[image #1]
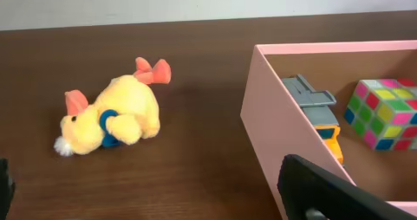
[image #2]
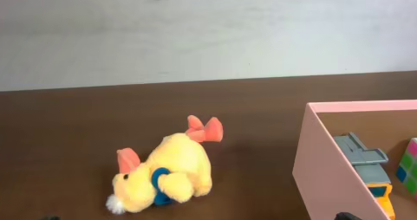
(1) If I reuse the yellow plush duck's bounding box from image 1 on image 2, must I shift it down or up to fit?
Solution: Down
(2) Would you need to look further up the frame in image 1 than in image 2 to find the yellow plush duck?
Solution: Yes
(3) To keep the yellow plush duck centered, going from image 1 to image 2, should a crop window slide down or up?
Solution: Down
